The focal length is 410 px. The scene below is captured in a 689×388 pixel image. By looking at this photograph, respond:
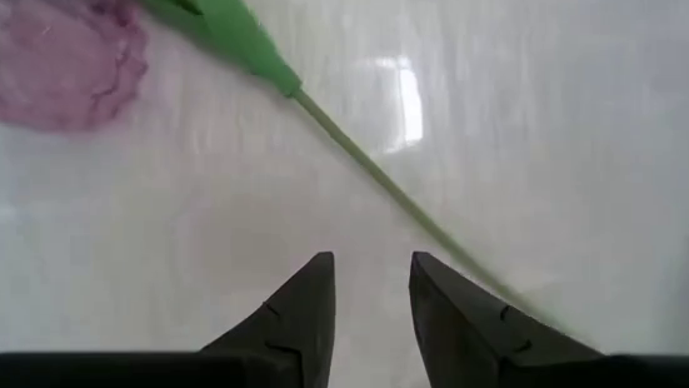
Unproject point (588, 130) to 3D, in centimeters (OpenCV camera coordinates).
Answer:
(10.2, -2.6, 17.1)

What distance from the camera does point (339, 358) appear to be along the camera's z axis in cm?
16.2

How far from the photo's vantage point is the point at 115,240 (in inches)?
6.22

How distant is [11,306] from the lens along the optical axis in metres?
0.155

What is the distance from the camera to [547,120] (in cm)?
17.0

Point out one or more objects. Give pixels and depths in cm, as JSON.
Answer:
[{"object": "green stem", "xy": [355, 150], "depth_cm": 16.5}]

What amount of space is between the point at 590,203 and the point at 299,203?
12.1cm

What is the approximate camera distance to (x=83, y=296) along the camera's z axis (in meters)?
0.157

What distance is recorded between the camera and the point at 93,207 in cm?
15.8

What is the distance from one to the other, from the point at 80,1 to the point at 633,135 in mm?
232

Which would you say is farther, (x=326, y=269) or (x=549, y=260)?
(x=549, y=260)

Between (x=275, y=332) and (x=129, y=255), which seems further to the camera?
(x=129, y=255)

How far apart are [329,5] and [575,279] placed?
0.500 feet

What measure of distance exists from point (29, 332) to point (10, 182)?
0.060 metres

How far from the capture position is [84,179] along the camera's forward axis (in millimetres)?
158

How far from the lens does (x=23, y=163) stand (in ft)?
0.513

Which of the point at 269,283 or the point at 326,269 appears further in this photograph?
the point at 269,283

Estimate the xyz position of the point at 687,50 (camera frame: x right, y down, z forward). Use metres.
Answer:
(0.145, -0.061, 0.175)
